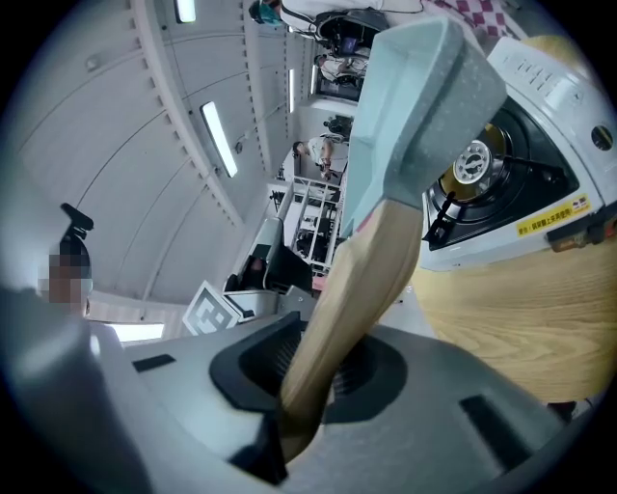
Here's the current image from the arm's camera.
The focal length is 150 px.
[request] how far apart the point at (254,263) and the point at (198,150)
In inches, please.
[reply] roughly 86.9 in
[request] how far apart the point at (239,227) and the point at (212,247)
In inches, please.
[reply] roughly 34.3 in
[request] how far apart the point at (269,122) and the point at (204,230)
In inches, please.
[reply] roughly 128.4 in
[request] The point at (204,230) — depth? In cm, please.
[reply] Depth: 226.1 cm.
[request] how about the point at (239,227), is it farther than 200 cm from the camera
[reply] Yep.
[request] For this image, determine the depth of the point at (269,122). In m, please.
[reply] Estimated at 3.171 m.
